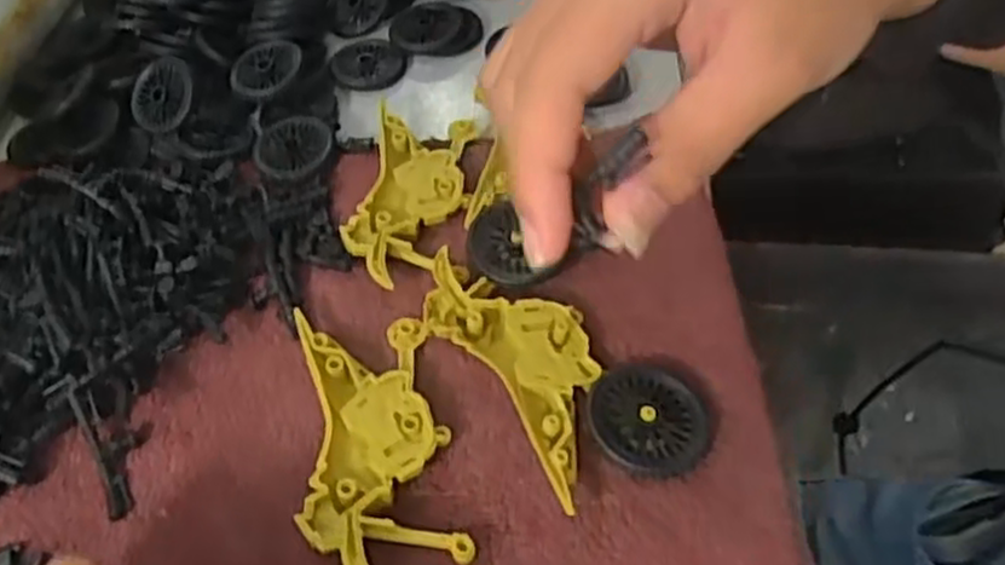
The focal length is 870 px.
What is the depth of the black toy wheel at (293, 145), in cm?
39.8
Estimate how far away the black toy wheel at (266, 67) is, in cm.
42.7
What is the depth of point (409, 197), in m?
0.36
